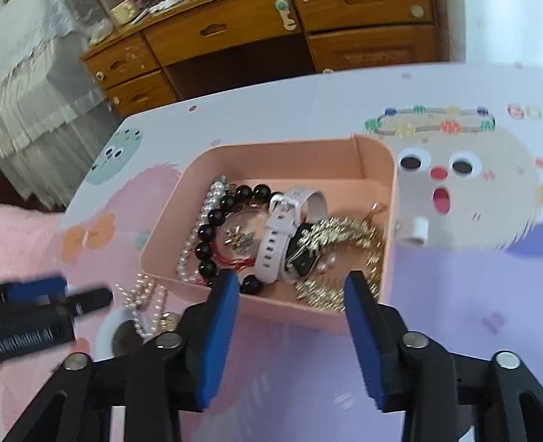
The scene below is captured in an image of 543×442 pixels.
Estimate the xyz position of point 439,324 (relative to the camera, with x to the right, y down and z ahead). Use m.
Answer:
(0.104, 0.066, 0.175)

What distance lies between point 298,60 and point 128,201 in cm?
70.9

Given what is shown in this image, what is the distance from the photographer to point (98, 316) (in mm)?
277

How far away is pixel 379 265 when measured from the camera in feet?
0.665

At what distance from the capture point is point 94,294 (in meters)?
0.201

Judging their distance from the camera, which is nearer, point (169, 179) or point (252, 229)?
point (252, 229)

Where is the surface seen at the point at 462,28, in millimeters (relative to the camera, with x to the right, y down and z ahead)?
(302, -303, 378)

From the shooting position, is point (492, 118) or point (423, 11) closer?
point (492, 118)

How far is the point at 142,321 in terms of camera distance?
25.6cm

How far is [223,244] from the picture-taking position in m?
0.268

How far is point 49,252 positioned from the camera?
379 millimetres

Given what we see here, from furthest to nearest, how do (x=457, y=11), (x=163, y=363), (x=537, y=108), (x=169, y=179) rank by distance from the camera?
1. (x=457, y=11)
2. (x=169, y=179)
3. (x=537, y=108)
4. (x=163, y=363)

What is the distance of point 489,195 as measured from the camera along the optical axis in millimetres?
209

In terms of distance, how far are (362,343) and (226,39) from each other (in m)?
0.936

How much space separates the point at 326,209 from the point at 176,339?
0.170m

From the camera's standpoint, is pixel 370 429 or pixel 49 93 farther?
pixel 49 93

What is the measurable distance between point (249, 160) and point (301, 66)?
2.378 ft

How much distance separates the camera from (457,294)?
0.181 meters

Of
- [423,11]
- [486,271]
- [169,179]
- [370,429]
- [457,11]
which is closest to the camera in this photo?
[370,429]

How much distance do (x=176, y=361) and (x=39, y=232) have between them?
2.745ft

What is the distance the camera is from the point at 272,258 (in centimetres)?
18.9

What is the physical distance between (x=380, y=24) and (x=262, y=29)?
31.7 cm

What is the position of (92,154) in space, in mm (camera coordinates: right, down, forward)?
(-821, -291, 1289)
